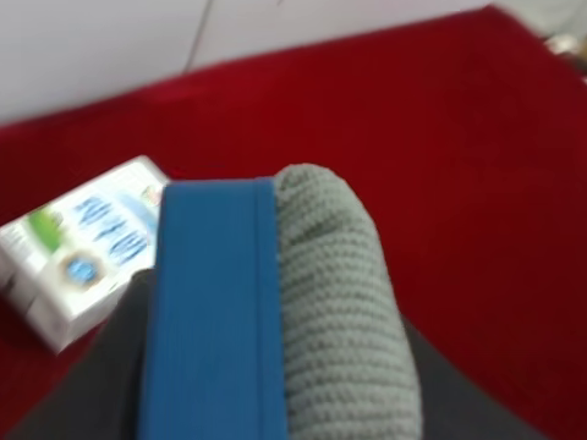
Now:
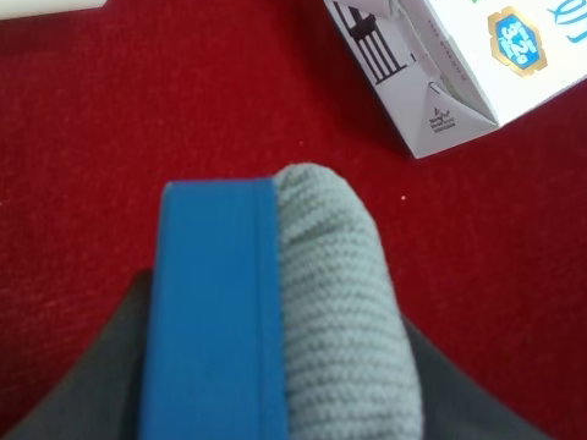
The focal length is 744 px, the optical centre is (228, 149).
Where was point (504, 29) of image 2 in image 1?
[72, 267]
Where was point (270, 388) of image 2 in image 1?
moved
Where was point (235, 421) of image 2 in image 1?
moved
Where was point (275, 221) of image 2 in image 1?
moved
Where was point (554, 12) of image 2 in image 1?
[110, 249]
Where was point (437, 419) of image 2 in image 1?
on the gripper
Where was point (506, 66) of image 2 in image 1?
[73, 286]
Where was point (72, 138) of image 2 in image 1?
out of view
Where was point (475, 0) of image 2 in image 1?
[52, 255]
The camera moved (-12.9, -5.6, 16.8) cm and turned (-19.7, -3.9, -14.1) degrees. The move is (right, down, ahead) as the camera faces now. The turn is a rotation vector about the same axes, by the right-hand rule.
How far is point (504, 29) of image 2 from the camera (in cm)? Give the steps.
In image 1: (72, 267)
Lens distortion: small
Without the rotation = (72, 267) rotated by (19.7, 3.9, 14.1) degrees = (130, -25)
Parallax in x = 130 - 504 = -374 px
Pixels from centre = 130 - 228 = -98 px
Depth = (focal length * move right - pixels from centre * move ahead) / parallax = (744 * (-12.9) - (-98) * 16.8) / (-374) = (-9597.6 - (-1646.4)) / (-374) = -7951.2 / (-374) = 21.3 cm
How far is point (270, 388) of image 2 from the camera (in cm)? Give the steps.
In image 1: it moved, so can't triangulate
Estimated depth ~ 7.5 cm
